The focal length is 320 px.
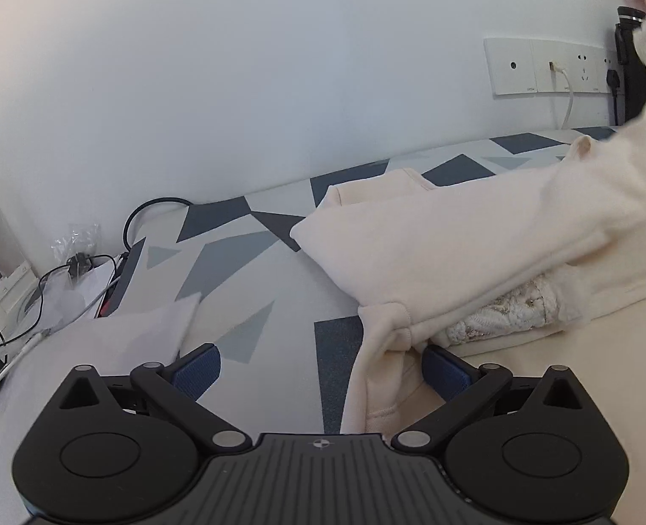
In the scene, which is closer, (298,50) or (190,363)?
(190,363)

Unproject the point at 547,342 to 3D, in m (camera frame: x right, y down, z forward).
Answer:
(0.119, 0.042, 0.132)

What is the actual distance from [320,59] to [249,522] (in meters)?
0.424

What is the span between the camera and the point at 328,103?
1.223 ft

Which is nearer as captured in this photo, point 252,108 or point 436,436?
point 436,436

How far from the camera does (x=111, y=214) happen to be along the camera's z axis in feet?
1.401

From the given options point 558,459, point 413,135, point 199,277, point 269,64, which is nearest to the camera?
point 558,459

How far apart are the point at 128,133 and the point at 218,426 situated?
450 millimetres

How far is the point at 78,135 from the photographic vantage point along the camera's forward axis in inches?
13.53

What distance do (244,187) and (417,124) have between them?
0.257 metres

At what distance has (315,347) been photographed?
184mm

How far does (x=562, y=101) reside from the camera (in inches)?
13.90

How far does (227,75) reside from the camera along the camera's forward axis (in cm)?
33.9

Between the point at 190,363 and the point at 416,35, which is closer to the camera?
the point at 190,363

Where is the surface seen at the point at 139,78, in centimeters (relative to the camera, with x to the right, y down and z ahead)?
(-24.5, -25.0, 31.7)

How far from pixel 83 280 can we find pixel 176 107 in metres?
0.310

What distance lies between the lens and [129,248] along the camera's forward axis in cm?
42.5

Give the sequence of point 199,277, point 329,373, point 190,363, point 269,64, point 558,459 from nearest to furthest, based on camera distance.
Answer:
point 558,459, point 190,363, point 329,373, point 199,277, point 269,64

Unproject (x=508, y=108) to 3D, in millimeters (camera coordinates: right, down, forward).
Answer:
(275, -231, 370)

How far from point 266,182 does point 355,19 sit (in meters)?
0.257

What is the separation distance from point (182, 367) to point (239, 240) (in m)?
0.237

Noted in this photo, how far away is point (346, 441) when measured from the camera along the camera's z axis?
61 mm

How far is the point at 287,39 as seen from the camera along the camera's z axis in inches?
12.59
